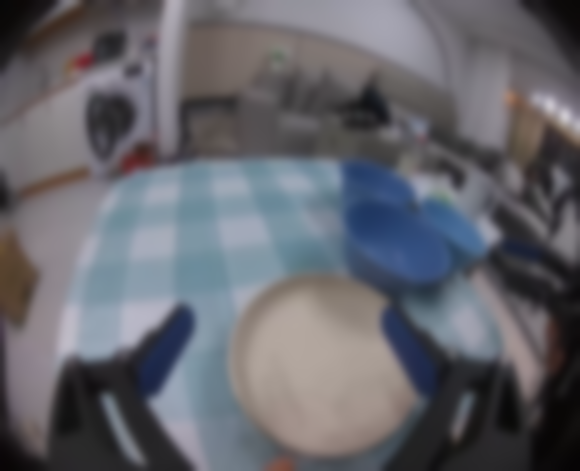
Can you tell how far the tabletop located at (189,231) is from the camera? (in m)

0.34 m

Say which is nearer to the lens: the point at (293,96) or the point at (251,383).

the point at (251,383)

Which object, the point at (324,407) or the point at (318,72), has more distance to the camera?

the point at (318,72)

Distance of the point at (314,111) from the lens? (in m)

1.64 m

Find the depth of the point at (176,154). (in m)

1.45 m

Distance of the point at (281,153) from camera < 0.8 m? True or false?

false

